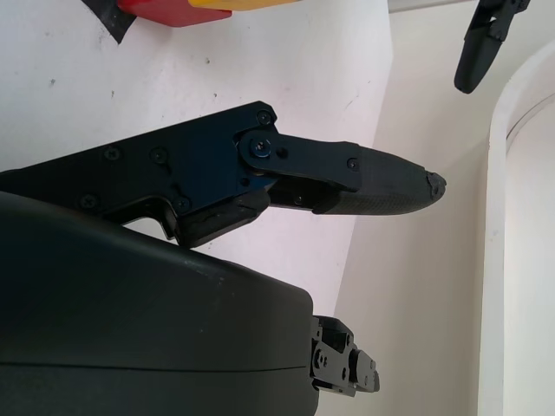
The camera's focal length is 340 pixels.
Question: Need depth of the spot at pixel 395,234 from the camera. Use millimeters.
Answer: approx. 808 mm

Question: Need depth of the spot at pixel 82,27 from the camera. Use millimeters.
Answer: approx. 170 mm

Question: Need depth of the spot at pixel 97,97 from the camera. Use millimeters.
Answer: approx. 180 mm

Question: Need depth of the spot at pixel 134,200 from the camera. Use millimeters.
Answer: approx. 74 mm

Question: Need depth of the spot at pixel 534,308 from the camera. Use millimeters.
Answer: approx. 656 mm

